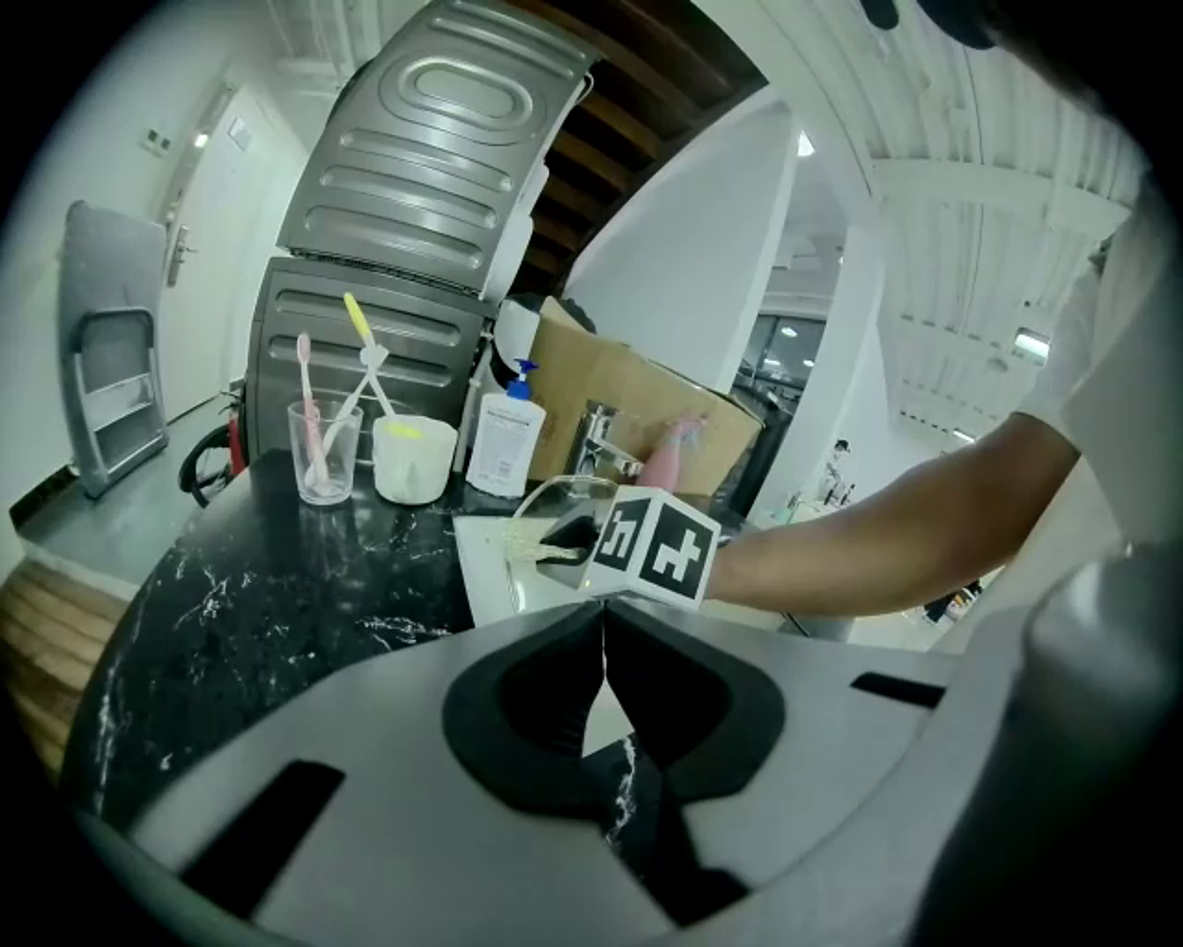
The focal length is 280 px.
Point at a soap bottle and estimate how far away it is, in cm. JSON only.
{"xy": [511, 418], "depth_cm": 37.3}
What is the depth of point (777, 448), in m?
1.61
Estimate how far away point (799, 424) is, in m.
1.42
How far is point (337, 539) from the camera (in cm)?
20.5
